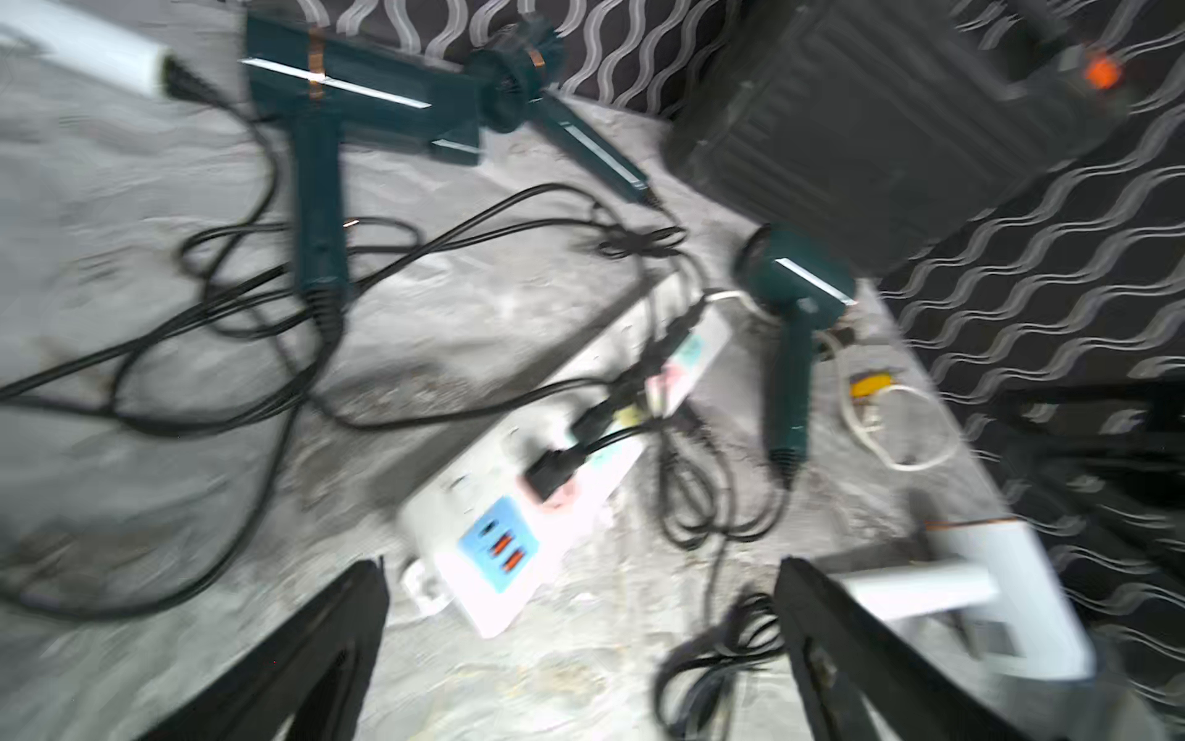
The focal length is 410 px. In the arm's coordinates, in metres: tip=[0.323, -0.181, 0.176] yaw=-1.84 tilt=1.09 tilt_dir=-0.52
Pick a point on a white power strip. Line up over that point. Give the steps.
White power strip: pixel (491, 538)
Spot straight below the gripper: (459, 607)
Offset right in the picture: about 0.010 m
Offset up in the picture: about 0.030 m
Picture right, in the arm's axes = (cos(yaw), sin(yaw)) = (cos(-1.84), sin(-1.84)) = (-0.266, -0.964)
Picture up, in the arm's axes = (-sin(yaw), cos(yaw)) = (0.964, -0.266)
Move = offset right * picture right + offset up * picture up = 0.010 * (-0.266, -0.964) + 0.030 * (0.964, -0.266) = (0.026, -0.018) m
Goal = tip + move = (0.323, -0.181) + (0.026, -0.018) = (0.349, -0.199) m
Distance to move = sqrt(0.026^2 + (-0.018)^2) = 0.032 m
Lined up before moving (within 0.02 m)? 0.032 >= 0.02, so no
